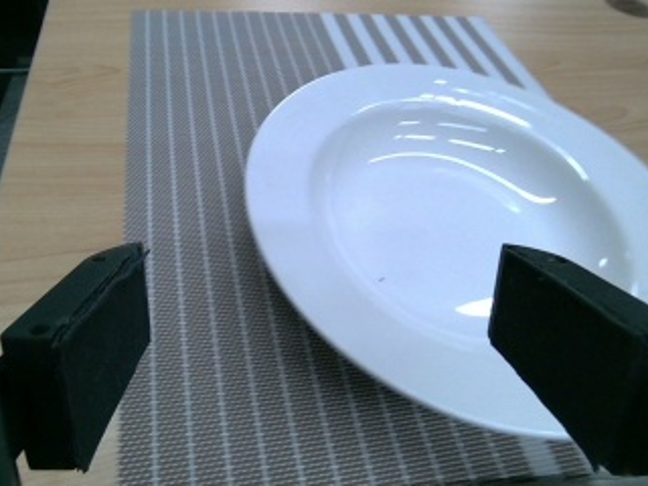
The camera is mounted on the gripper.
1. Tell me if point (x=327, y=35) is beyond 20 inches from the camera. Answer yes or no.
No.
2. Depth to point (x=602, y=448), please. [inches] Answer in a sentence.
Point (x=602, y=448) is at a depth of 2.8 inches.
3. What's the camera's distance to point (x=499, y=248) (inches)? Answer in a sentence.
From the viewpoint of this photo, point (x=499, y=248) is 9.3 inches away.
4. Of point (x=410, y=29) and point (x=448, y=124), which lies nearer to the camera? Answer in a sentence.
From the camera's viewpoint, the closer of point (x=410, y=29) and point (x=448, y=124) is point (x=448, y=124).
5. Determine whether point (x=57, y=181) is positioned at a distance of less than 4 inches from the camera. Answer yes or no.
No.
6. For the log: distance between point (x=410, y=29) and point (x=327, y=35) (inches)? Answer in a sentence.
The Euclidean distance from point (x=410, y=29) to point (x=327, y=35) measures 3.0 inches.
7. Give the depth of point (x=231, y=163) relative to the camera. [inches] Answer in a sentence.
From where the picture was taken, point (x=231, y=163) is about 9.8 inches away.
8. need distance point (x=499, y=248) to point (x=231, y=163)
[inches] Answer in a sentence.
Point (x=231, y=163) lies at a distance from point (x=499, y=248) of about 5.9 inches.
